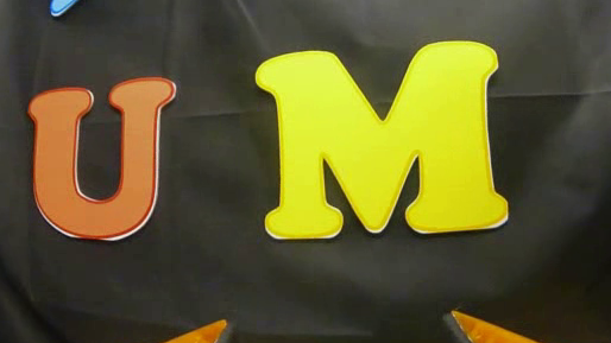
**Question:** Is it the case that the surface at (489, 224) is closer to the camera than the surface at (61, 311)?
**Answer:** Yes

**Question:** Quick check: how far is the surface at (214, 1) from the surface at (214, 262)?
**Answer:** ~44.4 cm

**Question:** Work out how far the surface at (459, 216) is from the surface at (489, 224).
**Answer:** It's about 4.8 cm.

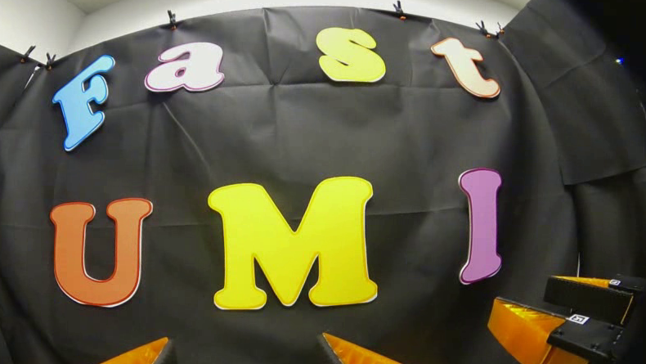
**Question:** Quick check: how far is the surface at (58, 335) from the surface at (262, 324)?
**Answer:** ~54.7 cm

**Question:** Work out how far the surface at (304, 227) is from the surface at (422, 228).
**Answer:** It's about 27.7 cm.

